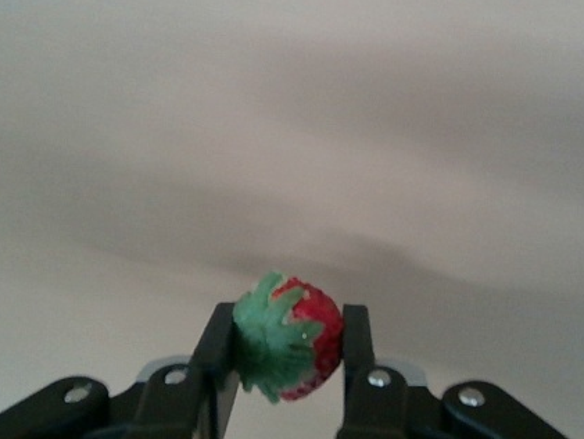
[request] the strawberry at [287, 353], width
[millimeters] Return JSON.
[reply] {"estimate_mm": 27}
